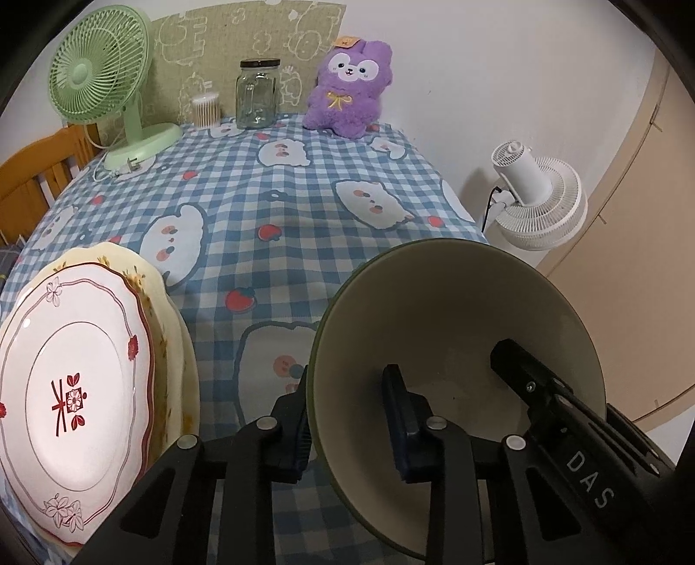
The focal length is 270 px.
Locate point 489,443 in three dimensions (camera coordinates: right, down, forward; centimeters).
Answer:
(4.3, 4.4, 6.7)

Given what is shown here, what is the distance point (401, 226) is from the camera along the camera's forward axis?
0.920 ft

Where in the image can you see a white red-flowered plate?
(78, 383)

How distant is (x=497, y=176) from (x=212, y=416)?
887 millimetres

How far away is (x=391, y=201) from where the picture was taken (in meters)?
0.309

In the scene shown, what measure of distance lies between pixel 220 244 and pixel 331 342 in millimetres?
189

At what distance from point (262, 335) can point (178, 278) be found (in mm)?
96

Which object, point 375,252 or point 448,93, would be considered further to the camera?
point 448,93

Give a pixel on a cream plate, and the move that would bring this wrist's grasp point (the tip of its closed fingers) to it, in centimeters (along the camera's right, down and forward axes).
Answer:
(174, 313), offset (-9.2, -3.0, -1.2)

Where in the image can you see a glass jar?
(257, 94)

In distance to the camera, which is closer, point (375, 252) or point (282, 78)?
point (375, 252)

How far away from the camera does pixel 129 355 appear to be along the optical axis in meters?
0.099

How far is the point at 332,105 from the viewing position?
0.369m

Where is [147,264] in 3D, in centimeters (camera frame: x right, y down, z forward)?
(-12.7, -2.5, 13.1)

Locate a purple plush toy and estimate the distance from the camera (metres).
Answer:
(348,94), 0.353 metres

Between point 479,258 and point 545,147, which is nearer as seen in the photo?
point 479,258

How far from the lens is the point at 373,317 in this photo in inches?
4.25

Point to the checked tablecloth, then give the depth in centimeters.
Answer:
(282, 196), 27.4 centimeters

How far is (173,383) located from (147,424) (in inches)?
0.98

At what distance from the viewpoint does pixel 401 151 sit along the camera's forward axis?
38.5 cm

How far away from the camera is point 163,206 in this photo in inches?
9.48

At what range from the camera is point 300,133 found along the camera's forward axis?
0.394 m

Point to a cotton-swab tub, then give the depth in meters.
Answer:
(205, 111), 0.345 meters
